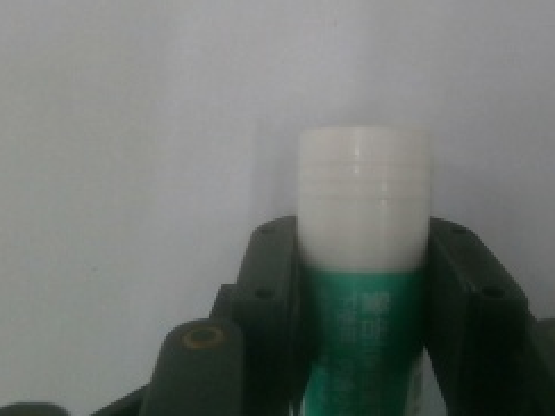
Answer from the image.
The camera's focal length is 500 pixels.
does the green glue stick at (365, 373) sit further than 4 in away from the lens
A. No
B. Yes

A.

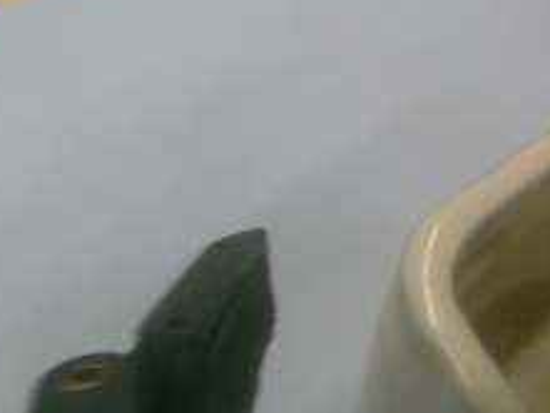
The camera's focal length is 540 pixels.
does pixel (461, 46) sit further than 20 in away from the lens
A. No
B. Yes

A.

